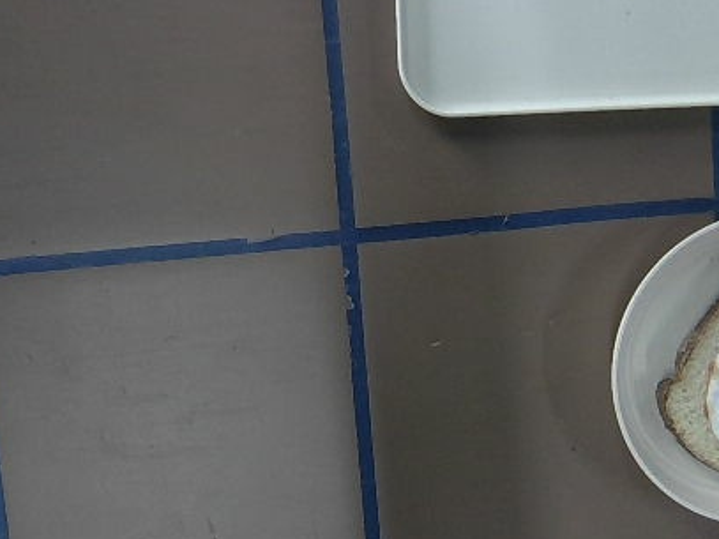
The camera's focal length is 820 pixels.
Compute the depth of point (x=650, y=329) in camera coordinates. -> Roughly 52.8 cm
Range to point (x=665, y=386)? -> Roughly 52.5 cm
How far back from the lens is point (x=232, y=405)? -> Roughly 51.8 cm
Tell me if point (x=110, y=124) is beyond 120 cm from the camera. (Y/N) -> N
